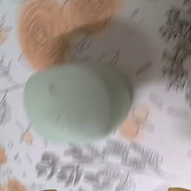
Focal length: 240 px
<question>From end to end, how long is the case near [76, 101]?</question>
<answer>Approx. 6.1 cm</answer>
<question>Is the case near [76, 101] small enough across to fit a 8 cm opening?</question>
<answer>Yes</answer>
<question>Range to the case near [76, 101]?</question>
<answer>Approx. 11.8 cm</answer>
